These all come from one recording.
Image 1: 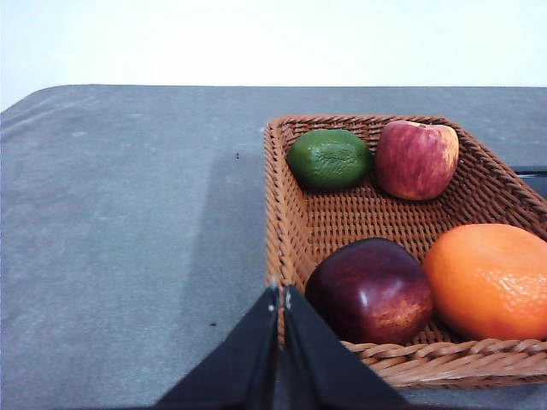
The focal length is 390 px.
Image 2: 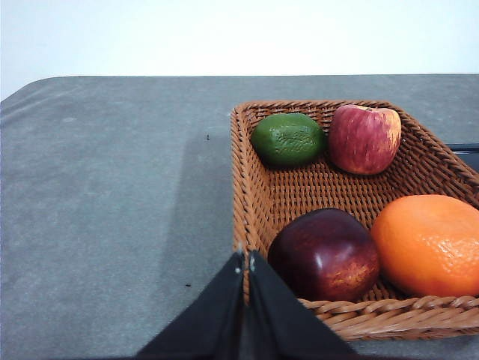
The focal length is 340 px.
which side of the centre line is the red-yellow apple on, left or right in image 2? right
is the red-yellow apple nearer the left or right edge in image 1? right
